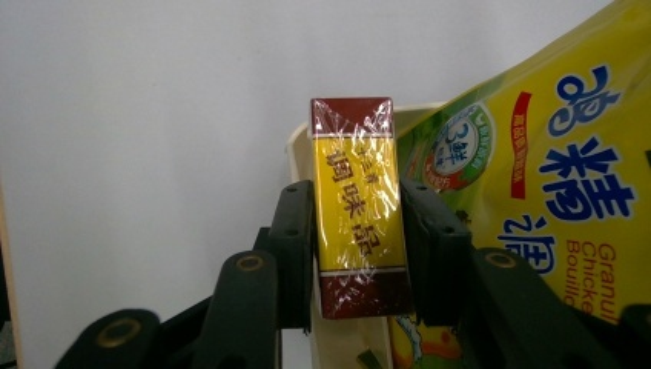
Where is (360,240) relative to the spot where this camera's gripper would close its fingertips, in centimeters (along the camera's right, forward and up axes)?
(0.1, -2.3, -0.8)

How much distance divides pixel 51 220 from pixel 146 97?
3.54 inches

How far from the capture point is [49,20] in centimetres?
19.9

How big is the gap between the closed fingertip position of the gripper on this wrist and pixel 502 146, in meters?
0.063

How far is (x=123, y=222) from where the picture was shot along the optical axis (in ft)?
0.654

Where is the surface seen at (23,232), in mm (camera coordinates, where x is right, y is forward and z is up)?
(-172, 189, -28)

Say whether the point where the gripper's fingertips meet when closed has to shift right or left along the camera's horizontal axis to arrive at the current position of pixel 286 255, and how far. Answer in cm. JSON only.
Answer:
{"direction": "left", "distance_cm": 1.7}

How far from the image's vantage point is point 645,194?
7.7cm

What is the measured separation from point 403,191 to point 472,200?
0.047 metres

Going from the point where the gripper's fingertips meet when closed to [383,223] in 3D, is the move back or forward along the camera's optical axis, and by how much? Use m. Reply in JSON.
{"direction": "back", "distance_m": 0.021}

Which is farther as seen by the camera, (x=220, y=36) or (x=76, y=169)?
(x=220, y=36)

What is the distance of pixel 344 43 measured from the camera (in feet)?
0.769

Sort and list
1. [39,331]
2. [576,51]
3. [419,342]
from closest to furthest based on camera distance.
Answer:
[576,51] < [419,342] < [39,331]

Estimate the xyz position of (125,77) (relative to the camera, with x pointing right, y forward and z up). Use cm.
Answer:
(-12.3, 20.5, 6.6)

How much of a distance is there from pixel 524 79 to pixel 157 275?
21.3 centimetres

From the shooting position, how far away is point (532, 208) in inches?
4.14

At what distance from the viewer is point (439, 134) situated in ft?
0.538

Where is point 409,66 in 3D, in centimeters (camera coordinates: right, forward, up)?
(6.1, 24.3, 8.6)

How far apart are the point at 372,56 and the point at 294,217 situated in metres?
0.188

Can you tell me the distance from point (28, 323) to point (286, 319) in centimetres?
19.9

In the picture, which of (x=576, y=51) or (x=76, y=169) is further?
(x=76, y=169)

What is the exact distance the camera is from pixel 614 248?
0.270ft

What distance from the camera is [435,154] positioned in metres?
0.159

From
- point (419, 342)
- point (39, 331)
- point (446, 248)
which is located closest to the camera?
point (446, 248)

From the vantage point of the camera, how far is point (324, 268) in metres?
0.088

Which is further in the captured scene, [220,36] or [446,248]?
[220,36]

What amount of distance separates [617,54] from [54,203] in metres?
0.264
